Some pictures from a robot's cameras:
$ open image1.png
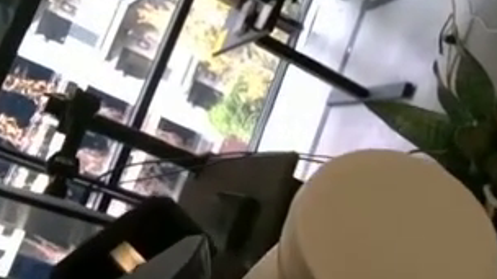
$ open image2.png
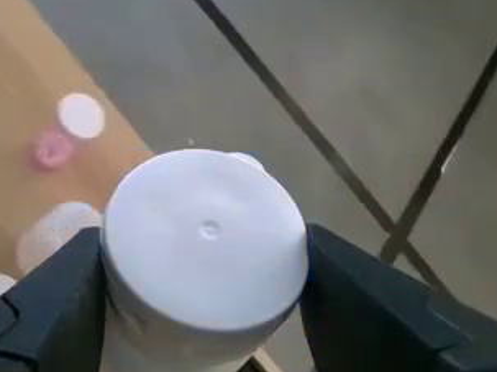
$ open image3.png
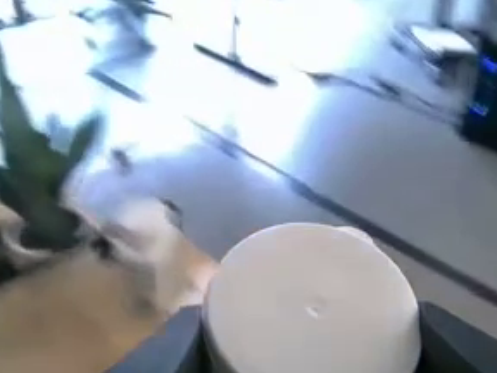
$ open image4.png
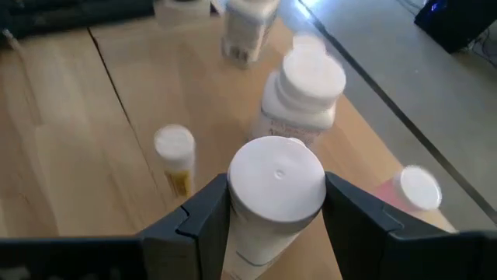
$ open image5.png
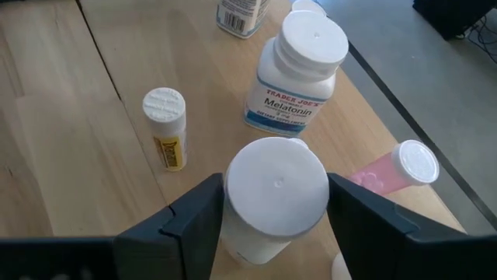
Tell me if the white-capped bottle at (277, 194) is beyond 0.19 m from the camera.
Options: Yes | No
No

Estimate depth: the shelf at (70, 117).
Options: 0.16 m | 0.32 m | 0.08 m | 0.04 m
0.32 m

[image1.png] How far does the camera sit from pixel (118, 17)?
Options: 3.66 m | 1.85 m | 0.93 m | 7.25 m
3.66 m

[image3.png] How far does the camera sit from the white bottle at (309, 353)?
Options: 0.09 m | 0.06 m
0.09 m

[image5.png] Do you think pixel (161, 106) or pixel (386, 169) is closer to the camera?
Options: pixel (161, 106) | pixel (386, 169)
pixel (161, 106)

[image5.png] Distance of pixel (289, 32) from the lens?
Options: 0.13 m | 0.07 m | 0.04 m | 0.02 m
0.13 m

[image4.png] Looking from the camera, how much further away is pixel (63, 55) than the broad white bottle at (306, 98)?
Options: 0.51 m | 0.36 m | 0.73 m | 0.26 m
0.26 m

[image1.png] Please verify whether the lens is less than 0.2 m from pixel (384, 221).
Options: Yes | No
Yes

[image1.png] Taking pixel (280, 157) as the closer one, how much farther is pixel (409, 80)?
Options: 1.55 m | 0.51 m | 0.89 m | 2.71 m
1.55 m

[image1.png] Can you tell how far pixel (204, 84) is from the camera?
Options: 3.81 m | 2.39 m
3.81 m

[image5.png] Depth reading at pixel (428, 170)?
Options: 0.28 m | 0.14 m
0.14 m

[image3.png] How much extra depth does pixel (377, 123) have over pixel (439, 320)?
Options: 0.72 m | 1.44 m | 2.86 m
2.86 m

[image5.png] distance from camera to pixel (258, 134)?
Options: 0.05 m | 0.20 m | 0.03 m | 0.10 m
0.20 m

